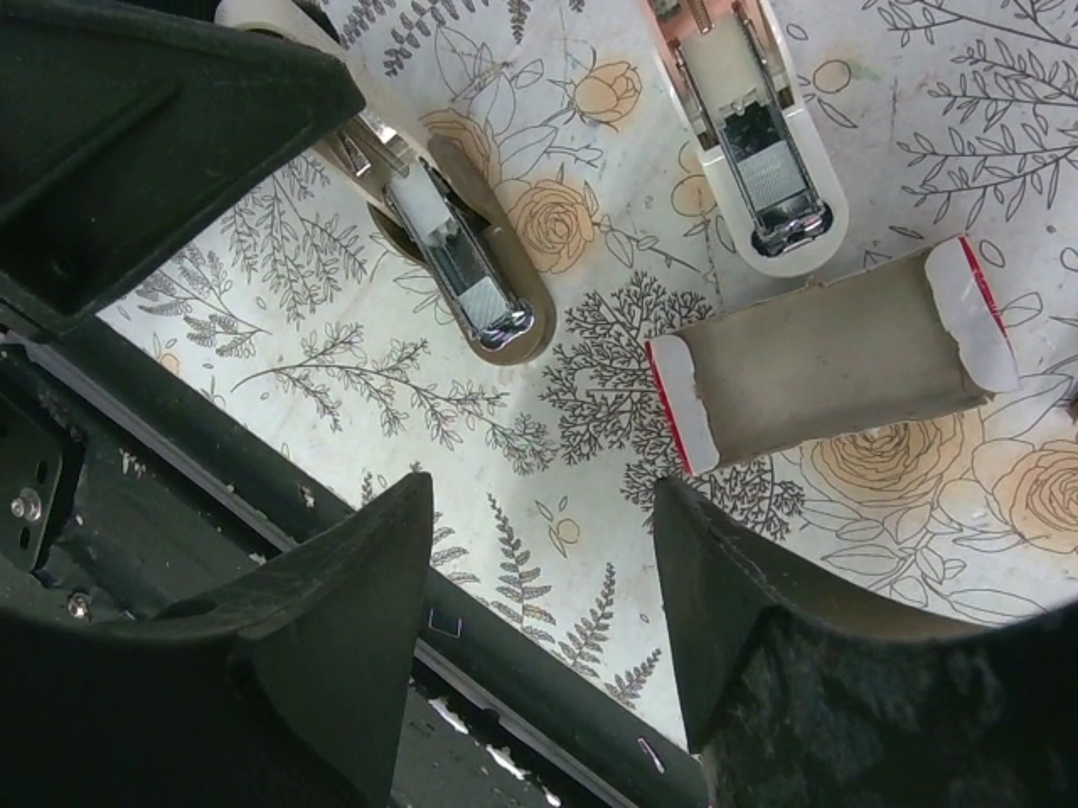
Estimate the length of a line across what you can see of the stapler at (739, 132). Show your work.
Actual size ≈ 2.5 cm
Edges: (698, 148), (803, 108)
Size in pixels = √((803 − 698)² + (148 − 108)²) = 112 px
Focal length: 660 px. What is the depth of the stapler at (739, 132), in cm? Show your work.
Depth = focal length × actual size / size in pixels = 660 × 2.5 / 112 = 14.7 cm
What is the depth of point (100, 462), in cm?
27.8
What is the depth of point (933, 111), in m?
0.15
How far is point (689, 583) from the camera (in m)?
0.11
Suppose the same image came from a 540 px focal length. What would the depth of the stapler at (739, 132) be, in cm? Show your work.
Depth = focal length × actual size / size in pixels = 540 × 2.5 / 112 = 12.1 cm
